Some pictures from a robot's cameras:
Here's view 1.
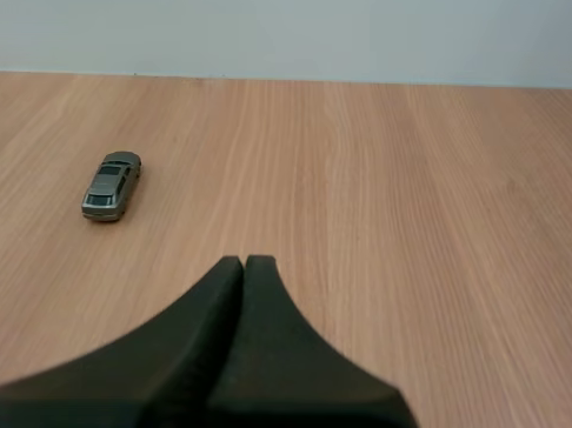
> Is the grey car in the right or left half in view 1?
Left
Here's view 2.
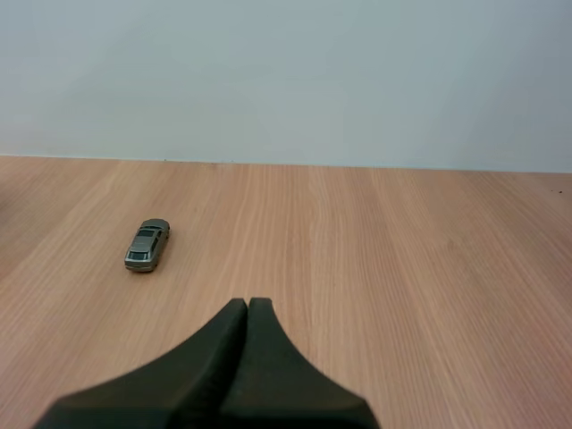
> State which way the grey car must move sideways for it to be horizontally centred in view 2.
Right
